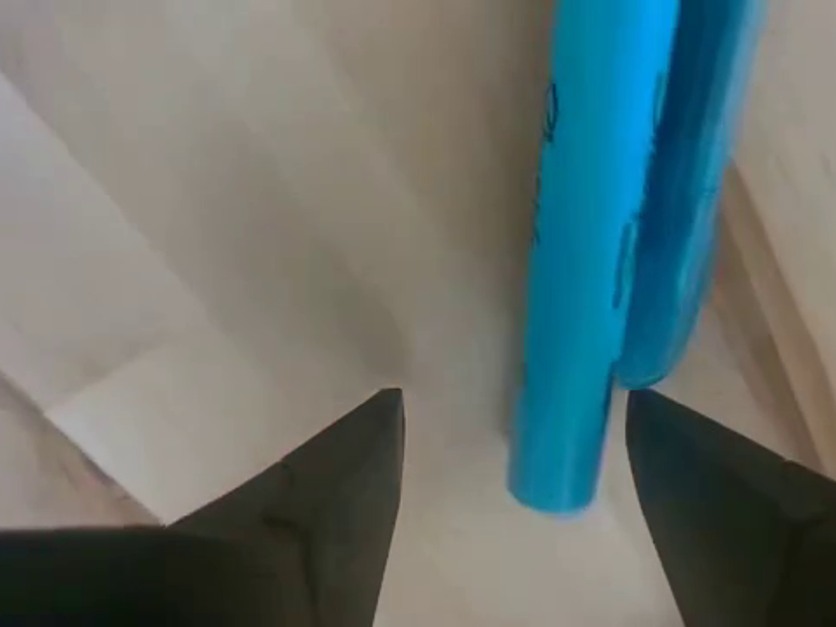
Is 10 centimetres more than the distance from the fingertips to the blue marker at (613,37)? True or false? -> true
